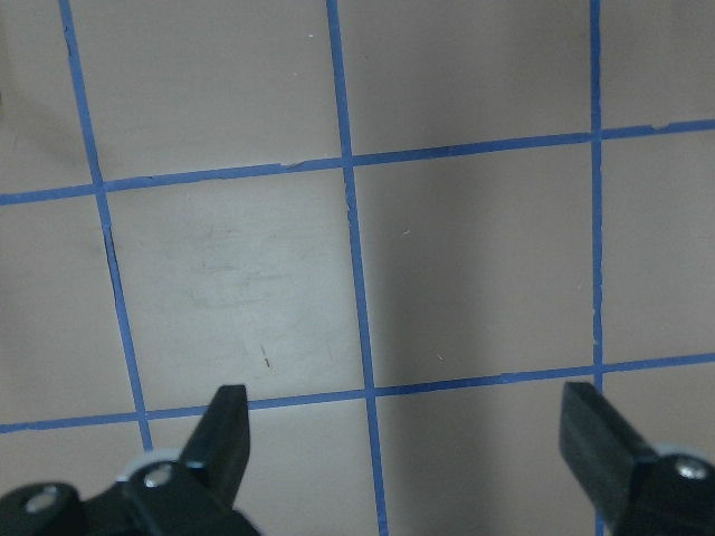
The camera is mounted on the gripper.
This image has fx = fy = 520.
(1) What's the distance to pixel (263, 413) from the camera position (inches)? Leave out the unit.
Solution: 21.6
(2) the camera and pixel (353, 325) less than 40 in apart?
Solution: yes
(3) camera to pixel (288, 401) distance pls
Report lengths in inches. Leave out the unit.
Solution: 21.5
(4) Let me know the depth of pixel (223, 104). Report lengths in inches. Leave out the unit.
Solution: 19.2
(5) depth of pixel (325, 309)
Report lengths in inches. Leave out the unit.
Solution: 20.8
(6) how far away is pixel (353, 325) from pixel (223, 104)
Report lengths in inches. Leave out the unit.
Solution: 9.7
